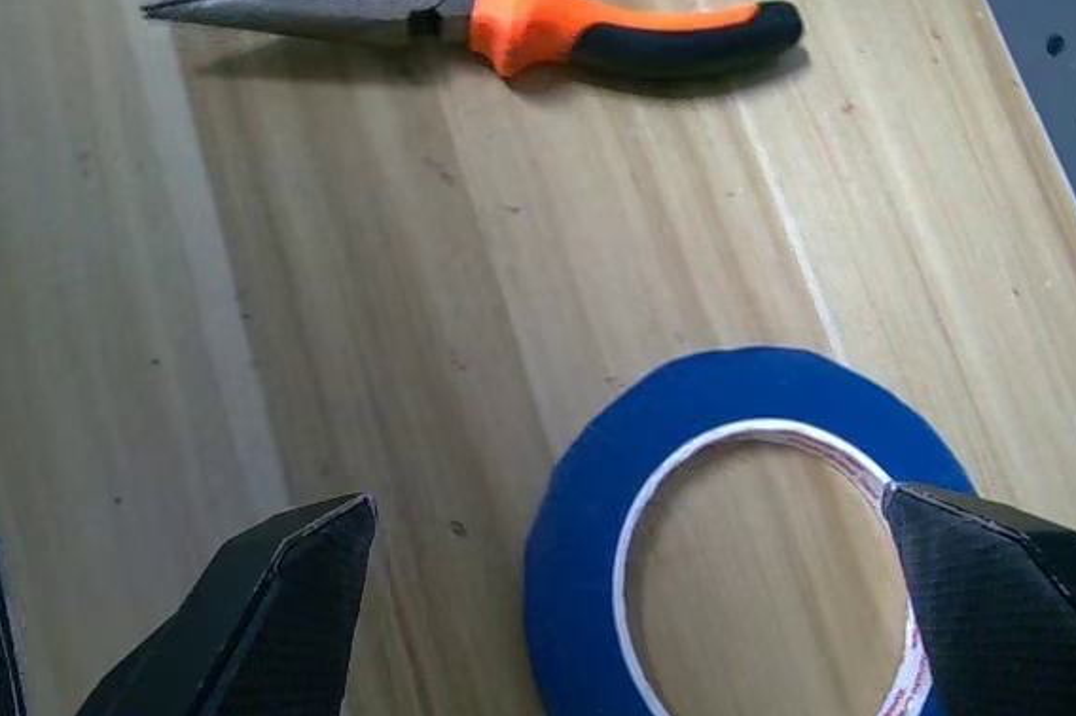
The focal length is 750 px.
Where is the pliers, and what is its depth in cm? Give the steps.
Location: (520, 29)
Opposite edges: (248, 29), (798, 37)
Span in the image = sqrt((798 - 248)^2 + (37 - 29)^2) = 550 px
Actual span ≈ 14.1 cm
Depth = focal length * actual span / span in the image = 750 * 14.1 / 550 = 19.2 cm
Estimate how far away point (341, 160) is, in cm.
18.2
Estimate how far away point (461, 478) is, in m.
0.171
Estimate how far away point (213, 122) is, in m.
0.177
